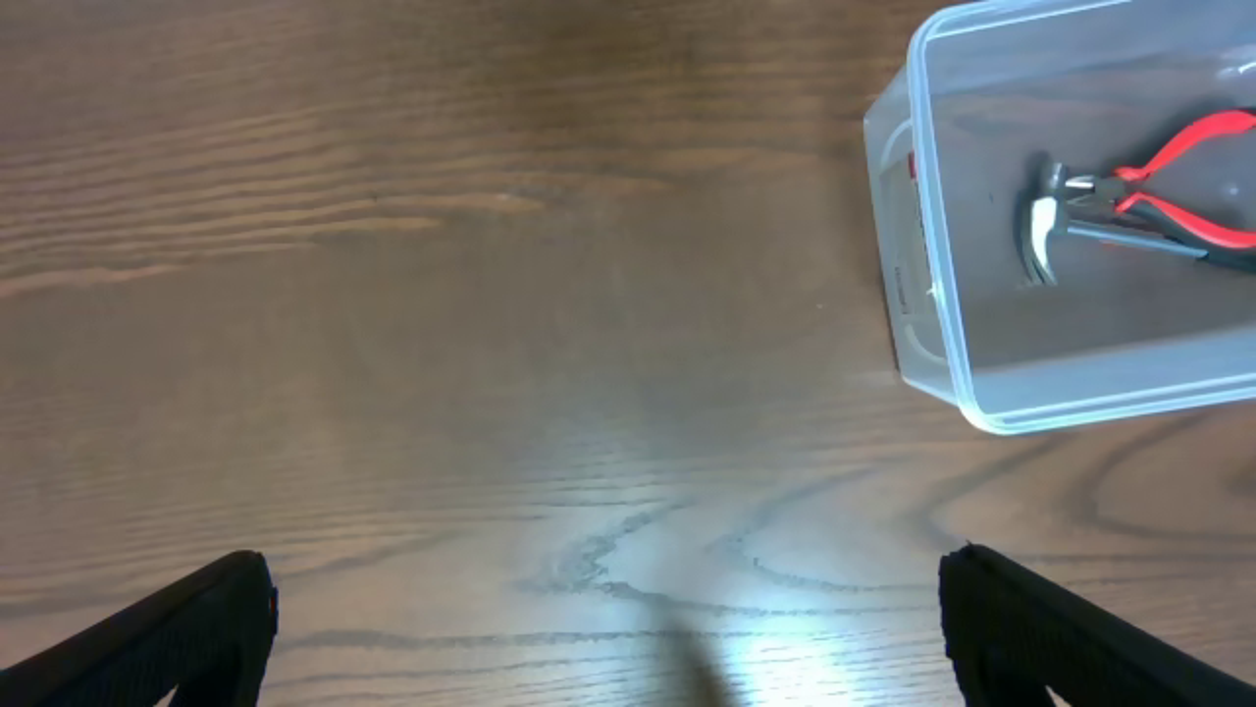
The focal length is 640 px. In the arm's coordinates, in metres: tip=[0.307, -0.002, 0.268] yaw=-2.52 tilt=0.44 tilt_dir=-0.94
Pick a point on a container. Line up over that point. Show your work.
Container: pixel (1070, 79)
Spot straight below the gripper: (632, 403)
Gap right in the image ≈ 0.249 m
Gap up in the image ≈ 0.188 m
Image right, in the arm's axes = (cos(yaw), sin(yaw)) = (cos(-2.52), sin(-2.52)) = (-0.813, -0.582)
Image up, in the arm's axes = (-sin(yaw), cos(yaw)) = (0.582, -0.813)
Move = gap right × image right + gap up × image up = 0.249 × (-0.813, -0.582) + 0.188 × (0.582, -0.813) = (-0.093, -0.298) m
New position = tip + move = (0.307, -0.002) + (-0.093, -0.298) = (0.214, -0.300) m
Length of the move = √((-0.093)² + (-0.298)²) = 0.312 m
Lined up to begin with (within 0.02 m)? 0.312 ≥ 0.02, so no
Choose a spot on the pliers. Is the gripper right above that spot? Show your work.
Pliers: pixel (1223, 246)
Spot straight below the gripper: (632, 403)
Gap right in the image ≈ 0.316 m
Gap up in the image ≈ 0.090 m
Image right, in the arm's axes = (cos(yaw), sin(yaw)) = (cos(-2.52), sin(-2.52)) = (-0.813, -0.582)
Image up, in the arm's axes = (-sin(yaw), cos(yaw)) = (0.582, -0.813)
Move = gap right × image right + gap up × image up = 0.316 × (-0.813, -0.582) + 0.090 × (0.582, -0.813) = (-0.205, -0.257) m
New position = tip + move = (0.307, -0.002) + (-0.205, -0.257) = (0.102, -0.259) m
Length of the move = √((-0.205)² + (-0.257)²) = 0.329 m
Lined up (within 0.02 m)? 0.329 ≥ 0.02, so no
